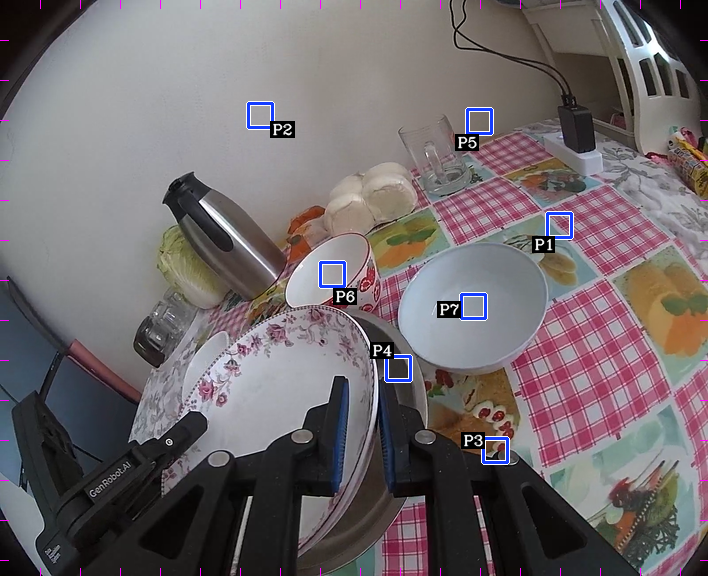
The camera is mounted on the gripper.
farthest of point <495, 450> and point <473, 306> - point <473, 306>
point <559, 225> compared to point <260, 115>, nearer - point <559, 225>
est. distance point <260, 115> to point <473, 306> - 0.541 metres
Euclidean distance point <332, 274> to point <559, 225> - 0.278 metres
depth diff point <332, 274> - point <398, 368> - 0.162 metres
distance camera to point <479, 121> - 0.435 metres
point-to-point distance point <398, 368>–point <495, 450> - 0.092 metres
